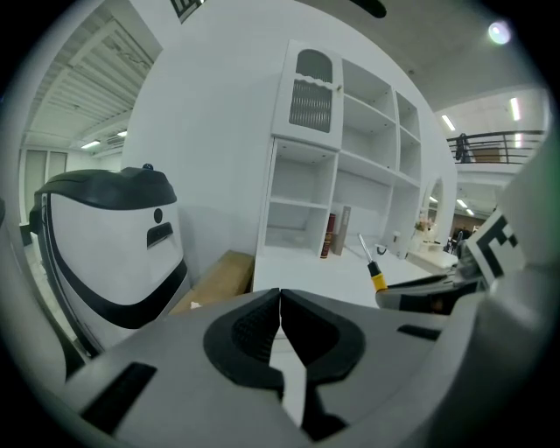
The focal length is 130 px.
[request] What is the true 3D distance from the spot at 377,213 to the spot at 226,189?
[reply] Around 1090 mm.
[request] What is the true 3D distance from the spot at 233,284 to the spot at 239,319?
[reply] Around 481 mm.
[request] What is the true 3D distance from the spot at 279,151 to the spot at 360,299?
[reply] Around 692 mm.
